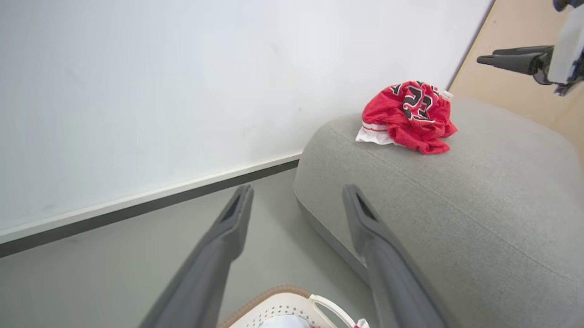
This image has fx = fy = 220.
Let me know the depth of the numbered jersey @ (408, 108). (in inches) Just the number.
16.5
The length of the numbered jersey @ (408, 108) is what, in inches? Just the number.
7.3
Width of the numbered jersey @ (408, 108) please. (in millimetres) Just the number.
129
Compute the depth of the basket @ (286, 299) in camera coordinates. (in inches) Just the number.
15.0
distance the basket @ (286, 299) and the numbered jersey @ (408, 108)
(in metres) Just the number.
0.415
